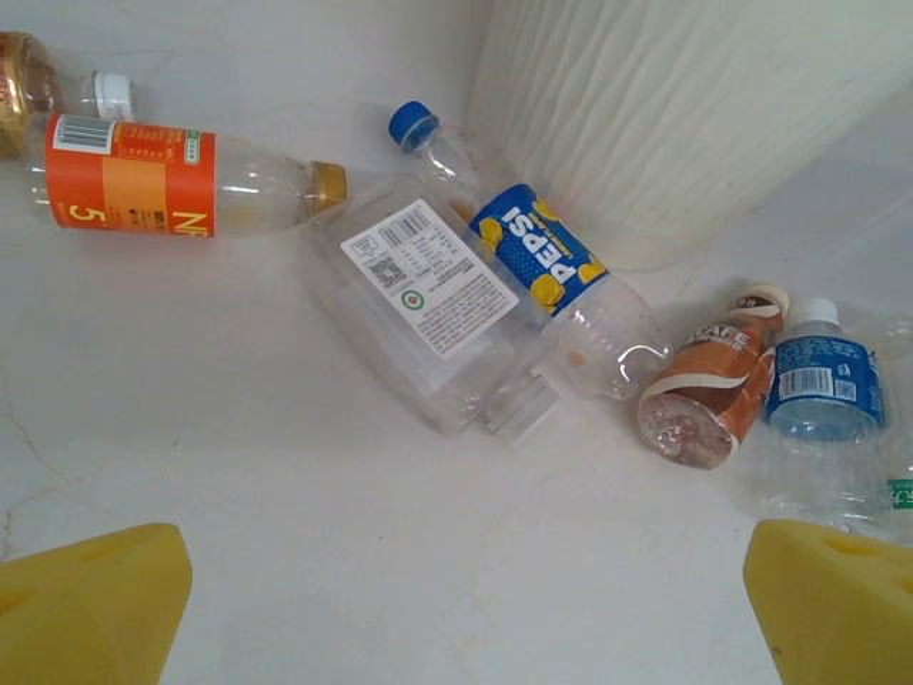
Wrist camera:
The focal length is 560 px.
Q1. If the orange label at pixel (129, 177) slides right in the image, does the sideways gap between it and the white label at pixel (435, 281) get smaller?
A1. yes

Q2. Scanning the photo from top to bottom, do you reach the orange label at pixel (129, 177) before the white label at pixel (435, 281)?
A2. yes

Q3. If the gripper were lined up over the orange label at pixel (129, 177) but meant to reach the white label at pixel (435, 281), which way should it shift in the image, left or right?
A3. right

Q4. Suppose you tipped the photo onto its side so its top edge faced right. Which of the white label at pixel (435, 281) or the orange label at pixel (129, 177) would sit nearer the left edge?
A4. the white label

